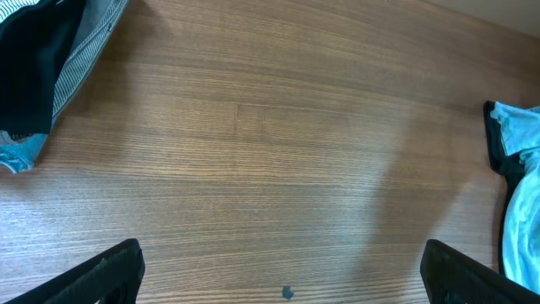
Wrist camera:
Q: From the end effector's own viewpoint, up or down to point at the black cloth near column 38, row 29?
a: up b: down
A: a: up
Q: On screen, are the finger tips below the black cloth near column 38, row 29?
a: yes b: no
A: a: yes
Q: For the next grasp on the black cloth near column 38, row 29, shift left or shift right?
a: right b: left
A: b: left
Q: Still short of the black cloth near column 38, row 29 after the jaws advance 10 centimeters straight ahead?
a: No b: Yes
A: b: Yes
